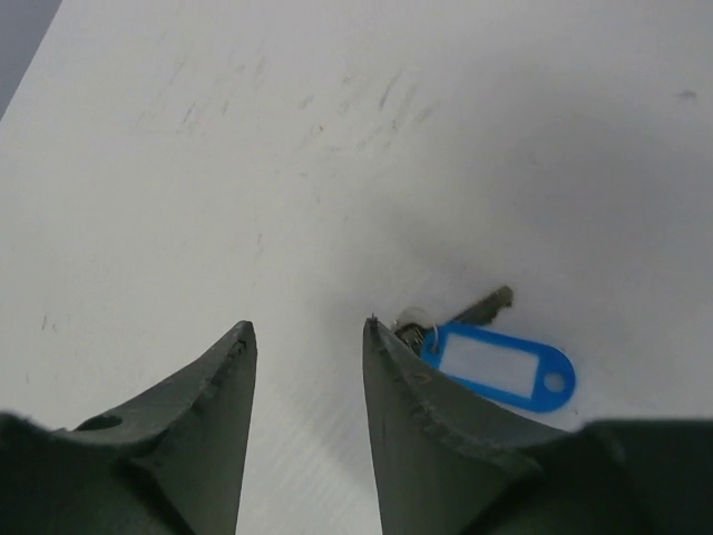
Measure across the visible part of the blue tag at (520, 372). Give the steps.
Physical size ≈ 4.8 cm
Endpoints: (423, 349), (574, 386)
Size in pixels = √((574 - 423)² + (386 - 349)²) = 155 px
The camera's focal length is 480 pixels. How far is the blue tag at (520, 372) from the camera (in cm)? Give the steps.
Distance from the camera = focal length × physical size / size in pixels = 480 × 4.8 / 155 = 14.9 cm
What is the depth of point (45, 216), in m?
0.309
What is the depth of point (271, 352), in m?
0.208
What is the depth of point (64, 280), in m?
0.290
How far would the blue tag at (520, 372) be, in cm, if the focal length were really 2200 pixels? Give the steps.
Distance from the camera = focal length × physical size / size in pixels = 2200 × 4.8 / 155 = 68.1 cm
